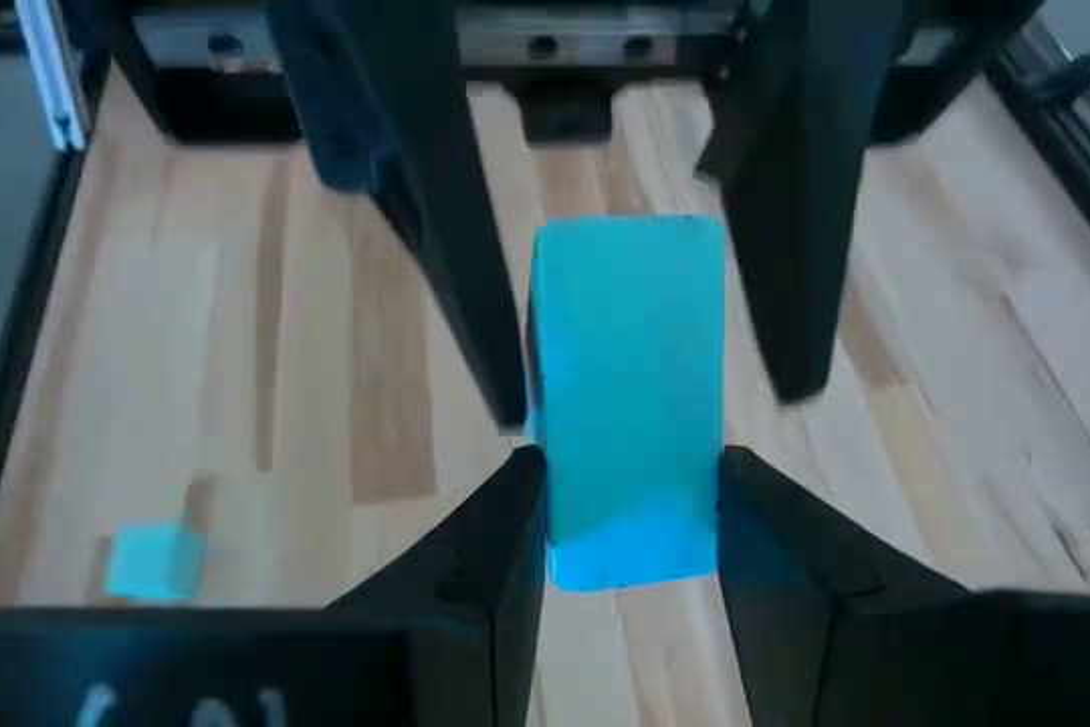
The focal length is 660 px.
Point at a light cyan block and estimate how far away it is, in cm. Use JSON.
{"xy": [624, 293], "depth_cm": 9.4}
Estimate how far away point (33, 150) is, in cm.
46.9
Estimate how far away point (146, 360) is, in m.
0.392
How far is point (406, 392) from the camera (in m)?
0.390
